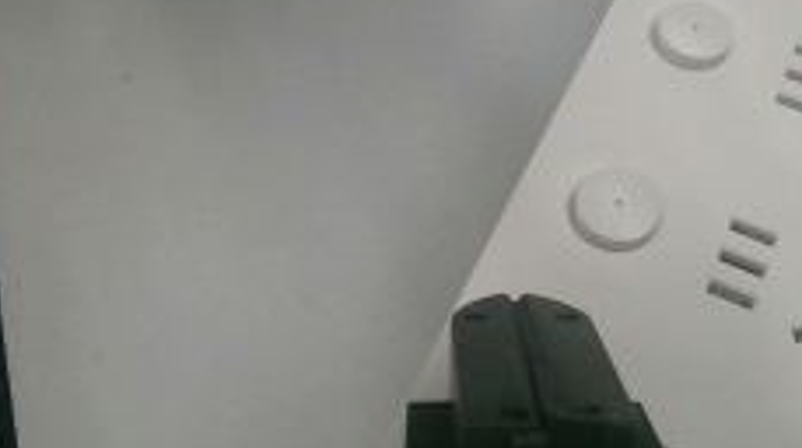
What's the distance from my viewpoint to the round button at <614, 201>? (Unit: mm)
Roughly 127 mm from the viewpoint.
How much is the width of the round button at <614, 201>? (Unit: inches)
I'd put it at 0.6 in.
